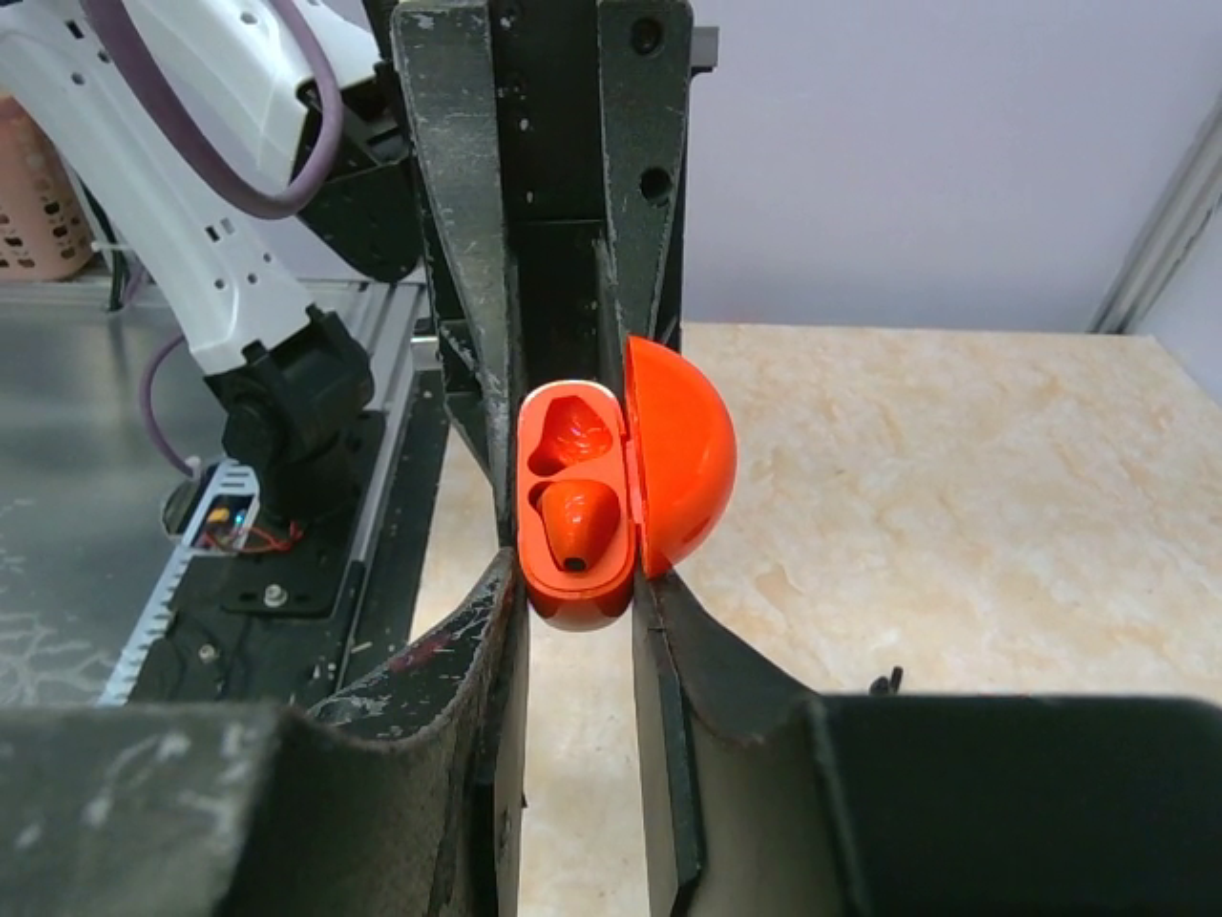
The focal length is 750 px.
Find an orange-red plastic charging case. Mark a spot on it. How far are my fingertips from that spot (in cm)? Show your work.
Where the fingertips would meet: at (592, 566), depth ≈ 14.9 cm
Orange-red plastic charging case: at (613, 486), depth ≈ 13.3 cm
Forward = object depth - fingertip depth = 13.3 - 14.9 = -1.6 cm
Right of the fingertips ≈ 0.4 cm
Down from the fingertips ≈ -1.6 cm
Straight-line distance = √(forward² + right² + down²) = √((-1.6)² + 0.4² + (-1.6)²) = 2.3 cm
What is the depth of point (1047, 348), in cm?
74.9
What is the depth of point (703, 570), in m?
0.523
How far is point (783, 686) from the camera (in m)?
0.083
